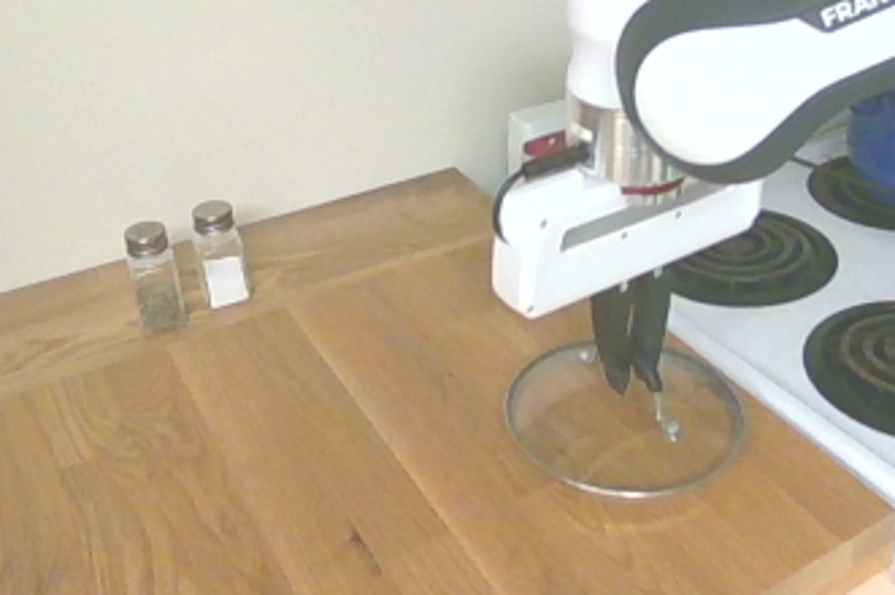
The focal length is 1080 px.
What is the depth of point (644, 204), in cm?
67.3
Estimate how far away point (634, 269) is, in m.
0.684
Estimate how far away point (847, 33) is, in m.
0.463
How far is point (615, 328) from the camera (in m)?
0.706
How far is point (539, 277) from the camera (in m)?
0.638
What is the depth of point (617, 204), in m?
0.656
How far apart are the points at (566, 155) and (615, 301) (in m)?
0.115
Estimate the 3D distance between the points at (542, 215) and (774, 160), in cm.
16.5
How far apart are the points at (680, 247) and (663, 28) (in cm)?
23.9
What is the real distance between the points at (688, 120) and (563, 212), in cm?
15.2
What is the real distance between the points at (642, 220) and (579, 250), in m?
0.049
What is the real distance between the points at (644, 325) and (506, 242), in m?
0.138
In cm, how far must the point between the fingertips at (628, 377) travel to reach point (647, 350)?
2.9
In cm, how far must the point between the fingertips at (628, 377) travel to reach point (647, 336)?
3.9
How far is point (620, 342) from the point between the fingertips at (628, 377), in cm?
4.7
